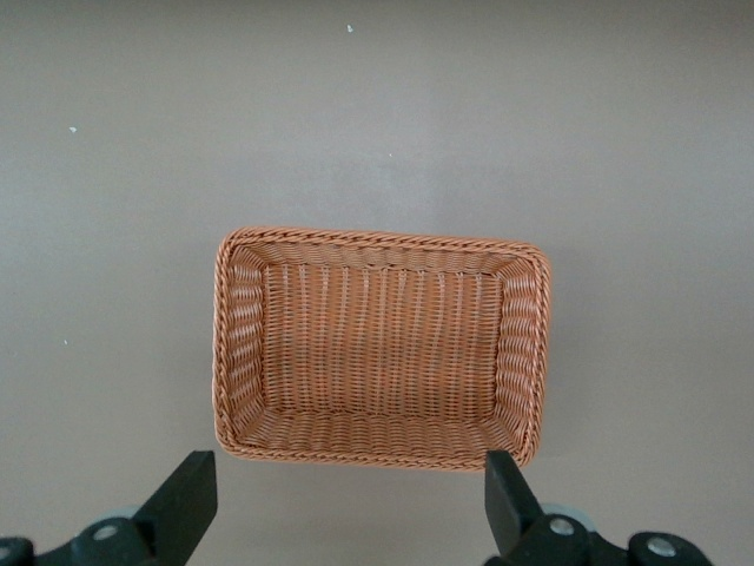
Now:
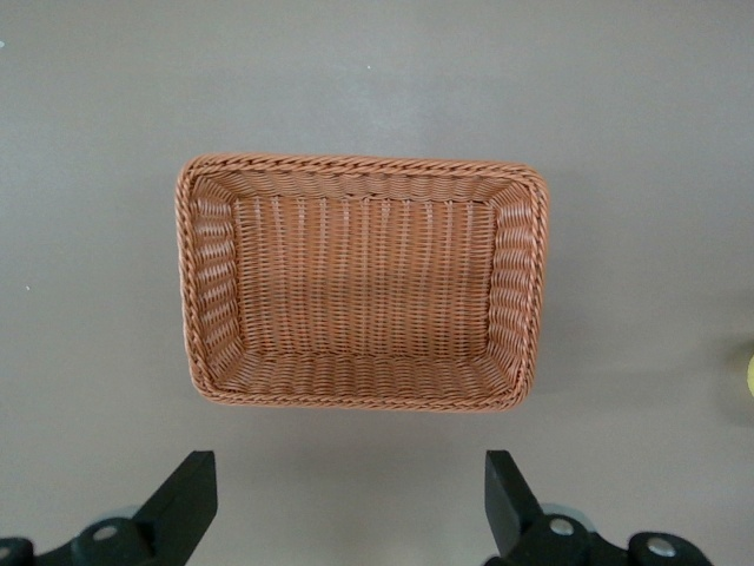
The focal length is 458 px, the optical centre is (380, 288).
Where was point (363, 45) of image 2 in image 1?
[386, 136]
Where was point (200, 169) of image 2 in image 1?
[240, 239]
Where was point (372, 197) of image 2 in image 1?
[391, 267]
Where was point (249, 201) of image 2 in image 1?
[278, 268]
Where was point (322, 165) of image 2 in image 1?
[348, 239]
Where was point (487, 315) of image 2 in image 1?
[494, 378]
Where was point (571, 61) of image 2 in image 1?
[568, 155]
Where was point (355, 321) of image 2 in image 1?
[370, 381]
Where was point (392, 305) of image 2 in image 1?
[406, 368]
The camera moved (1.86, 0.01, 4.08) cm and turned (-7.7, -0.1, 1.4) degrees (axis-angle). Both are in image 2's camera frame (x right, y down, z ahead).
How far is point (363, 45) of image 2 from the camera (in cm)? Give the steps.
In image 1: (386, 136)
Lens distortion: small
Without the rotation = (386, 136) rotated by (7.7, 0.1, -1.4) degrees = (382, 64)
Disparity in x = 382 − 363 = 19 px
Pixels from centre = 382 − 380 = 2 px
Depth = (focal length × move right − pixels from centre × move ahead) / disparity = (458 × 1.86 − 2 × 4.08) / 19 = (851.88 − 8.16) / 19 = 843.72 / 19 = 44.4 cm
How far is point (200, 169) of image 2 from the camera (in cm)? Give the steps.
In image 1: (240, 239)
Lens distortion: small
Without the rotation = (240, 239) rotated by (7.7, 0.1, -1.4) degrees = (236, 179)
Disparity in x = 236 − 200 = 36 px
Pixels from centre = 236 − 380 = -144 px
Depth = (focal length × move right − pixels from centre × move ahead) / disparity = (458 × 1.86 − (-144) × 4.08) / 36 = (851.88 − (-587.52)) / 36 = 1439.4 / 36 = 40.0 cm
